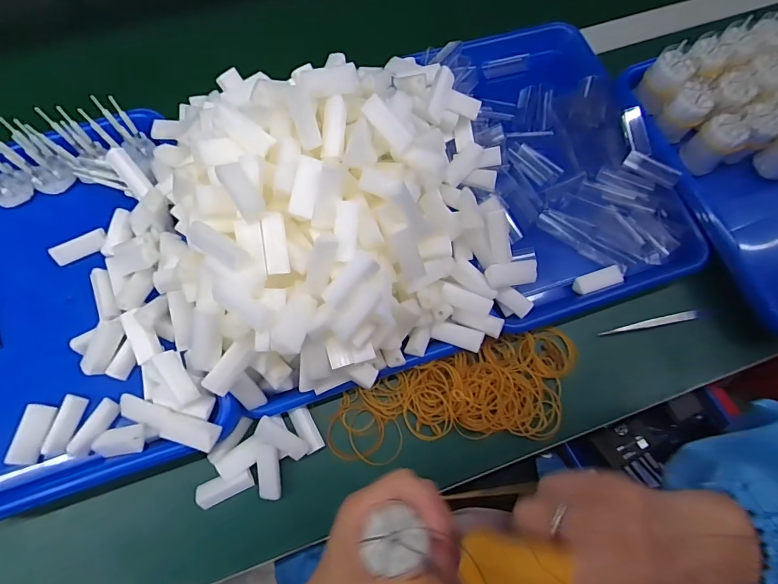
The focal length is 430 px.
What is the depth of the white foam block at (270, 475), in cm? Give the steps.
Edge pixels: (266, 444), (271, 500)
Real size ≈ 4.8 cm
Apparent size = sqrt((271 - 266)^2 + (500 - 444)^2) = 56 px
Depth = focal length * real size / apparent size = 430 * 4.8 / 56 = 36.9 cm
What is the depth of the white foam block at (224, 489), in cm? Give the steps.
Edge pixels: (195, 500), (251, 473)
Real size ≈ 5.4 cm
Apparent size = sqrt((251 - 195)^2 + (500 - 473)^2) = 62 px
Depth = focal length * real size / apparent size = 430 * 5.4 / 62 = 37.5 cm
